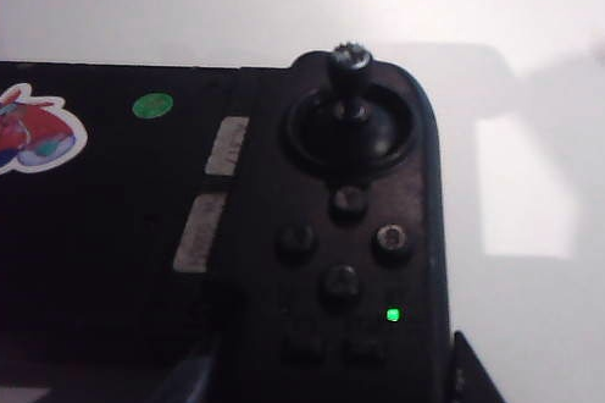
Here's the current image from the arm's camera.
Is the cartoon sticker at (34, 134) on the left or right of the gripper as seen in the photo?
left

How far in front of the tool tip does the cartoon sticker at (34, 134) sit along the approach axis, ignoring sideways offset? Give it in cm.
5.5 cm

